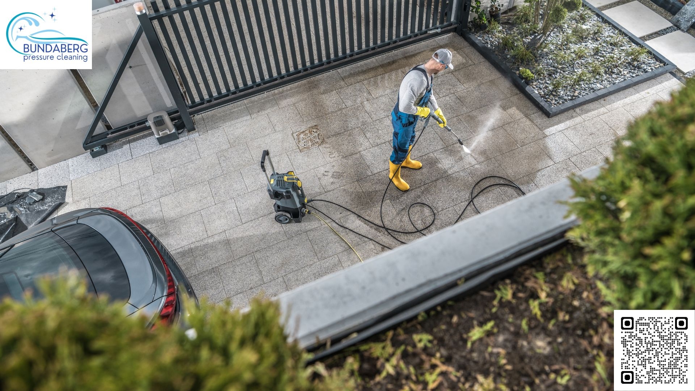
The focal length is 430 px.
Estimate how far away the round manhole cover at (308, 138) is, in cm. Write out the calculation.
Opposite edges: (296, 143), (322, 133)
Real span: about 37.0 cm
Span in pixels = sqrt((322 - 296)^2 + (143 - 133)^2) = 28 px
Depth = focal length * real span / span in pixels = 430 * 37.0 / 28 = 568.2 cm
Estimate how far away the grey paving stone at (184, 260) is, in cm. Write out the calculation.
Opposite edges: (172, 246), (193, 276)
Real span: about 40.4 cm
Span in pixels = sqrt((193 - 172)^2 + (276 - 246)^2) = 37 px
Depth = focal length * real span / span in pixels = 430 * 40.4 / 37 = 469.5 cm
